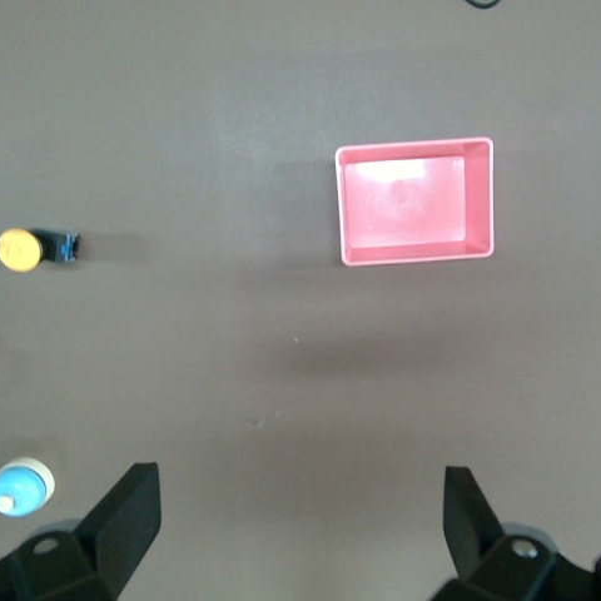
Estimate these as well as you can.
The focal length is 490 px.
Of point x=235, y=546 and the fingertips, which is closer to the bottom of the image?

point x=235, y=546

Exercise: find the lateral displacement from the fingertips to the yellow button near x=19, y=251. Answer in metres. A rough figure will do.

left: 0.28

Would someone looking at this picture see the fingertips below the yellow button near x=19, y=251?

yes

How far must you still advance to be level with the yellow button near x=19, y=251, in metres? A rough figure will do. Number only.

0.30

